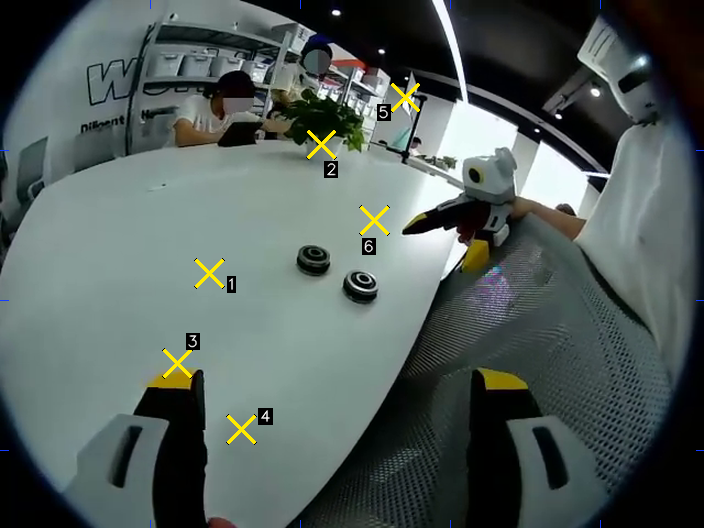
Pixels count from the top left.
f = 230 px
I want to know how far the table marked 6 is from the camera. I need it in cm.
49.8cm from the camera.
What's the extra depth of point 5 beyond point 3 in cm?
146.4cm behind.
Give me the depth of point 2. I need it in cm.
Its depth is about 83.1cm.
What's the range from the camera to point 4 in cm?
Close to 12.3cm.
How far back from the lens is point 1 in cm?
It's 23.6cm away.
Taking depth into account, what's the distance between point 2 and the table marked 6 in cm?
Approximately 53.5cm.
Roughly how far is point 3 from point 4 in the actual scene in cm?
7.7cm
